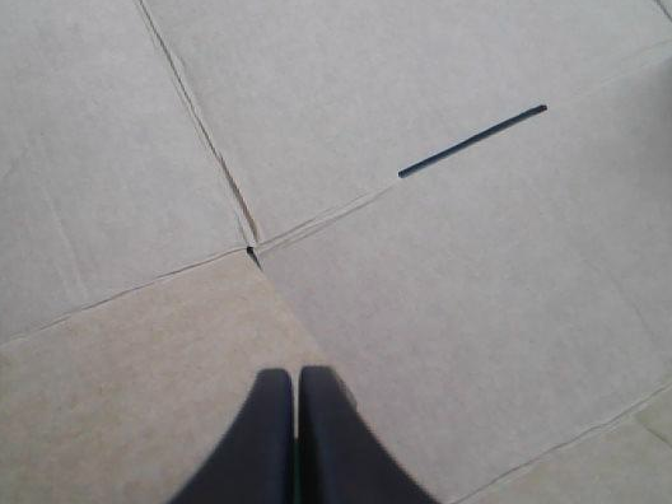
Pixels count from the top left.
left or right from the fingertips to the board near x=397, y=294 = right
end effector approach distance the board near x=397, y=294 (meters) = 0.095
